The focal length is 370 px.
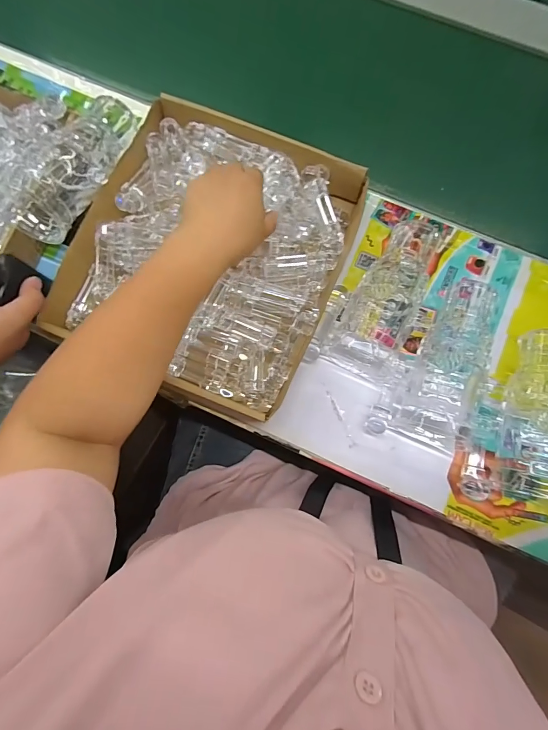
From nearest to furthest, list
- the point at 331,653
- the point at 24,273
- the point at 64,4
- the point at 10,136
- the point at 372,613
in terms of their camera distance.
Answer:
the point at 331,653
the point at 372,613
the point at 24,273
the point at 10,136
the point at 64,4

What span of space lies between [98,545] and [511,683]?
28.3 centimetres

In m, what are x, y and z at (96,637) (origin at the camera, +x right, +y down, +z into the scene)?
(-0.091, 0.139, 0.189)

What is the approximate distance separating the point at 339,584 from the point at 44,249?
0.487 metres

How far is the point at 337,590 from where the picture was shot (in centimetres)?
25.3

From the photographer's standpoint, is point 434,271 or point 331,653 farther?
point 434,271

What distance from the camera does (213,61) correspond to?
1.031m

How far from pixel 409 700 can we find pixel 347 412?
10.18 inches

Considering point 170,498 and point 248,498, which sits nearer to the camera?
point 248,498

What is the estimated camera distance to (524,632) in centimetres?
53.8

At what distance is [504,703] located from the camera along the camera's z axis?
0.710 feet

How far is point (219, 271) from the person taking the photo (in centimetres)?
32.8

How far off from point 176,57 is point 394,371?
115.4 cm

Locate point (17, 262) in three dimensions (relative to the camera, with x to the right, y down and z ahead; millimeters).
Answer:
(-258, -103, 374)

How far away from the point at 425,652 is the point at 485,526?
227 mm

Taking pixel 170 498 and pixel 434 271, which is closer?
pixel 434 271

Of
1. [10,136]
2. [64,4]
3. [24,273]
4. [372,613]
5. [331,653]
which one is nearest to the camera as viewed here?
[331,653]

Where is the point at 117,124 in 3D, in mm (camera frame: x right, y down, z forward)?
(-180, -276, 425)

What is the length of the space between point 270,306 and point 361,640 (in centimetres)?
31.0

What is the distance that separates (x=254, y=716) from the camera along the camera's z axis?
0.587 ft

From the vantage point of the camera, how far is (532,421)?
37.5 cm

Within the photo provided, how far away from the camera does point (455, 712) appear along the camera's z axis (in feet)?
0.668

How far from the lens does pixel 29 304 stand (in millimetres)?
364
